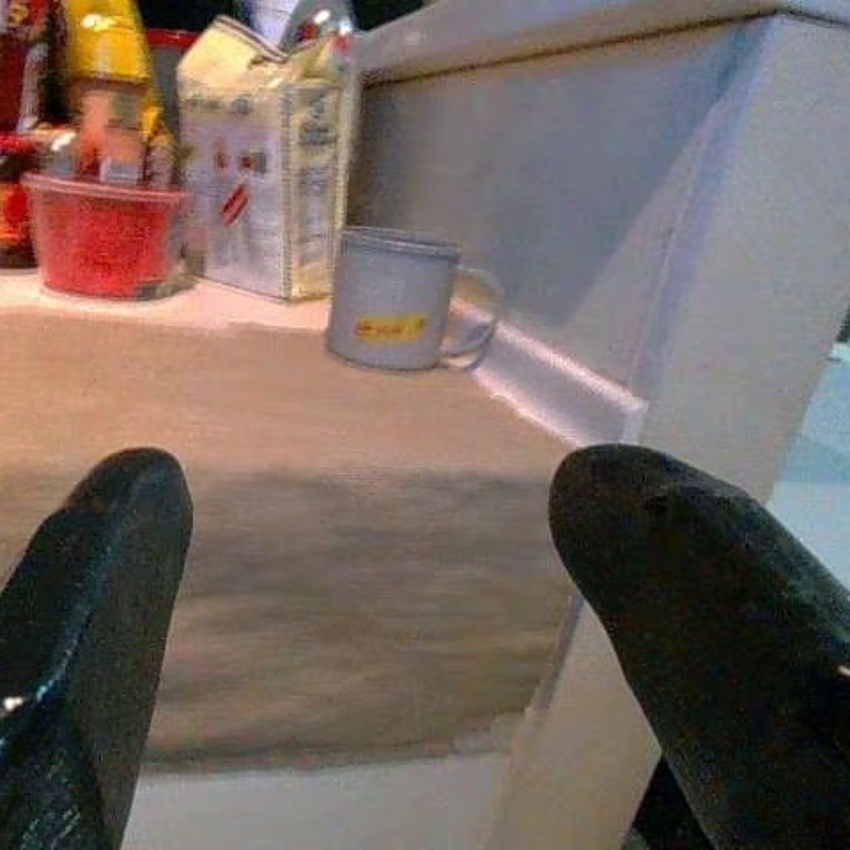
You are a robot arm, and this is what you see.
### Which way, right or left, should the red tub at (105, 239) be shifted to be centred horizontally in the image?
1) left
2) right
2)

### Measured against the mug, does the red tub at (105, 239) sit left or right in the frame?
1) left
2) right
1)

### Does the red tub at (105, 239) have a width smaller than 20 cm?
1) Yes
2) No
1)

